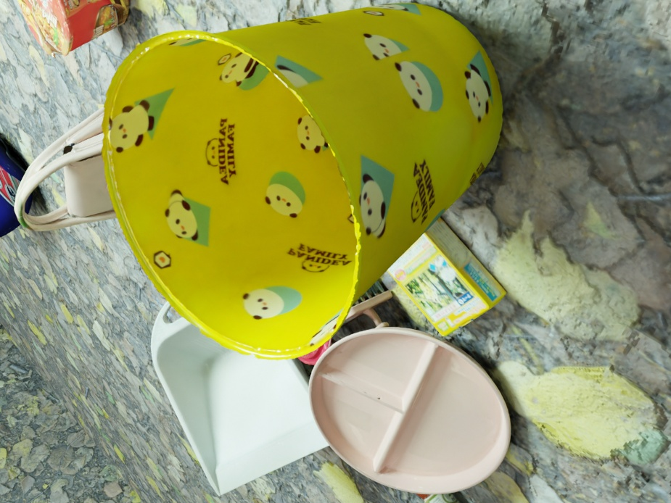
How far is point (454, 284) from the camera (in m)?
0.663
